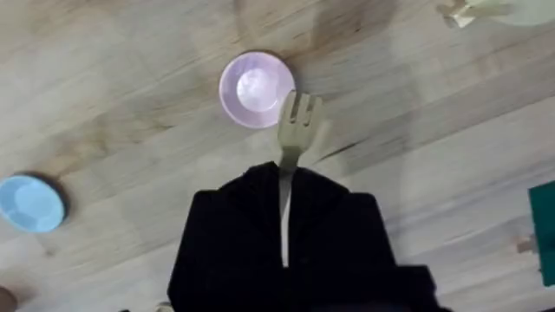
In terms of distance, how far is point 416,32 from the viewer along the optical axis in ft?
1.040

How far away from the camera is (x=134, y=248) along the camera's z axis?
0.418 metres

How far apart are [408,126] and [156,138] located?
11.13 inches

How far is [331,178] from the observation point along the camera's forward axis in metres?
0.376

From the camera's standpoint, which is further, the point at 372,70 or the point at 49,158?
the point at 49,158

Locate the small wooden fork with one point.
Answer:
(297, 117)

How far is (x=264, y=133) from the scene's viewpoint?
0.357 m

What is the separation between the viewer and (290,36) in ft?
1.049

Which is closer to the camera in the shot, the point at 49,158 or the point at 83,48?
the point at 83,48

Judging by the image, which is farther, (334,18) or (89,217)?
(89,217)

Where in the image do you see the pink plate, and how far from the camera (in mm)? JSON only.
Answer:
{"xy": [256, 89], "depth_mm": 335}

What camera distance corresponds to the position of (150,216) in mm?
399

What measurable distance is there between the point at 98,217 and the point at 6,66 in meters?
0.196

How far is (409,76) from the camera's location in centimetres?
33.3

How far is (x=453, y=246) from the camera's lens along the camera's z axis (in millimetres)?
411

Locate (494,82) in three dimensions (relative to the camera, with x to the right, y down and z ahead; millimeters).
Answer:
(225, -73, 334)

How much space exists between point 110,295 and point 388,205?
403 millimetres

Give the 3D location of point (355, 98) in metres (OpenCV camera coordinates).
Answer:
(0.080, -0.057, 0.342)

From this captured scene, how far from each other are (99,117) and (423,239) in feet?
1.369
